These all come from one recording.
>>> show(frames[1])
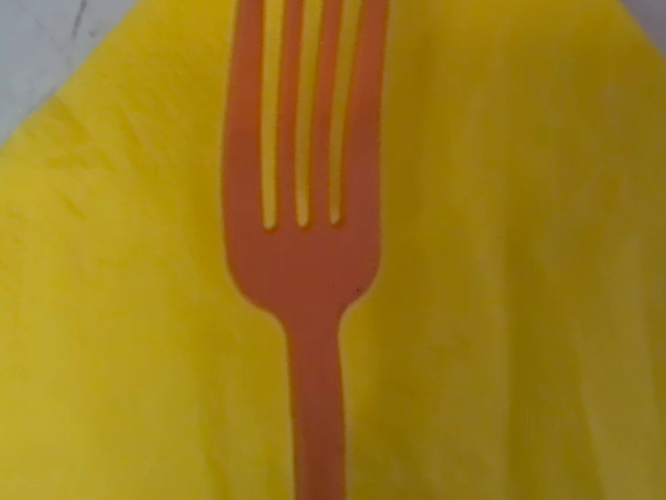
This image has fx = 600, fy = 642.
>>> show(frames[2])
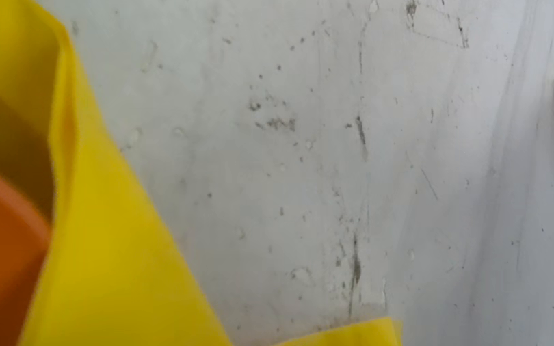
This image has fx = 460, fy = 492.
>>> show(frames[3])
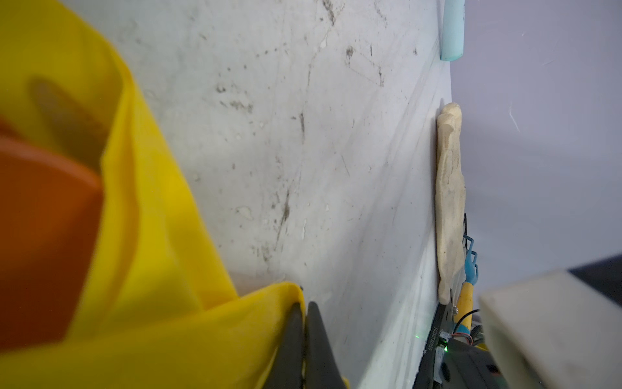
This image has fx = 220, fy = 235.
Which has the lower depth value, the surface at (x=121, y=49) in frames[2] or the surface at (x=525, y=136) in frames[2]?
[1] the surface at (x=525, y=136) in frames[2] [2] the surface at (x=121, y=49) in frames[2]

[2]

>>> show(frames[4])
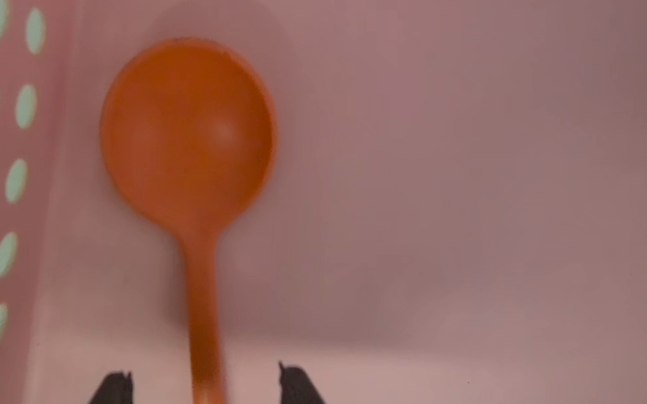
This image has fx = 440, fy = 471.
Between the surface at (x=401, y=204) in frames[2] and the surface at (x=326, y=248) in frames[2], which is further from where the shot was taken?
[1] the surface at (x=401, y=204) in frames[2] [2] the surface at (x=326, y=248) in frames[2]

[1]

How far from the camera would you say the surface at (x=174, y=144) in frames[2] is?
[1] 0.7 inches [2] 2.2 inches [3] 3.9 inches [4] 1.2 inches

[3]

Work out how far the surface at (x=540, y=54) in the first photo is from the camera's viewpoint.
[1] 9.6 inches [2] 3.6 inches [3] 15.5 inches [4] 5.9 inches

[2]

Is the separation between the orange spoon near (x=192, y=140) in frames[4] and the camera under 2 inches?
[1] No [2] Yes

[1]

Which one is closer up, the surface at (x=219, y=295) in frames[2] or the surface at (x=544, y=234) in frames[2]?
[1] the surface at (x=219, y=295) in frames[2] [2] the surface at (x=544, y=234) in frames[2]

[1]

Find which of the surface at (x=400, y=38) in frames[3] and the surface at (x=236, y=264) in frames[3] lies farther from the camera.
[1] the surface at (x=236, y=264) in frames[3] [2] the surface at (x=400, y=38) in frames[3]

[2]

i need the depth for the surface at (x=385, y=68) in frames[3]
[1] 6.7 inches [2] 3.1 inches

[1]

